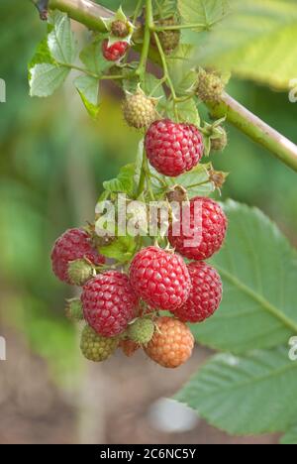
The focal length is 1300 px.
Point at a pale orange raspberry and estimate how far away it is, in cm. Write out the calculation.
Position in the image: (170, 343)
Endpoints: (165, 367), (176, 319)
Apparent size = √((176 − 165)² + (367 − 319)²) = 49 px
Real size ≈ 1.6 cm
Depth = focal length × real size / apparent size = 1300 × 1.6 / 49 = 42.4 cm
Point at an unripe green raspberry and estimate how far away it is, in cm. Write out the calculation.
Position in the image: (139, 109)
Endpoints: (136, 91), (143, 127)
Apparent size = √((143 − 136)² + (127 − 91)²) = 37 px
Real size ≈ 1.2 cm
Depth = focal length × real size / apparent size = 1300 × 1.2 / 37 = 42.2 cm
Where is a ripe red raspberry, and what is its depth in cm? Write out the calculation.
Position in the image: (199, 230)
Endpoints: (183, 255), (216, 202)
Apparent size = √((216 − 183)² + (255 − 202)²) = 62 px
Real size ≈ 2.1 cm
Depth = focal length × real size / apparent size = 1300 × 2.1 / 62 = 44.0 cm
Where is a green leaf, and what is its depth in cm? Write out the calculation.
Position in the image: (61, 39)
Endpoints: (55, 10), (65, 63)
Apparent size = √((65 − 55)² + (63 − 10)²) = 54 px
Real size ≈ 1.9 cm
Depth = focal length × real size / apparent size = 1300 × 1.9 / 54 = 45.7 cm
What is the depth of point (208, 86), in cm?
42.8
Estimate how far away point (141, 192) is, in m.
0.437
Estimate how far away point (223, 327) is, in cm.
56.2
